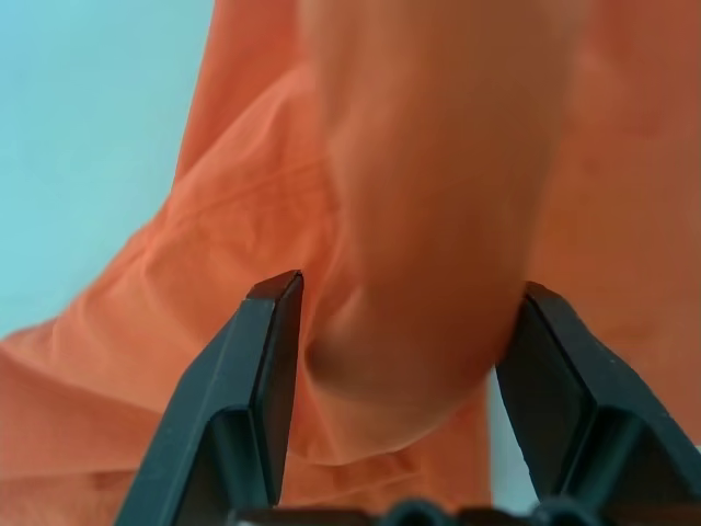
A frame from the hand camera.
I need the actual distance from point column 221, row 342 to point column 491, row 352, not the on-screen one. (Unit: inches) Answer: 1.9 inches
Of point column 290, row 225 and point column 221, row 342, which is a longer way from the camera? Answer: Point column 290, row 225
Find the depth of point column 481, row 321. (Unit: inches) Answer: 3.0 inches
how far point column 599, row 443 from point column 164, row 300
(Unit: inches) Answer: 4.5 inches
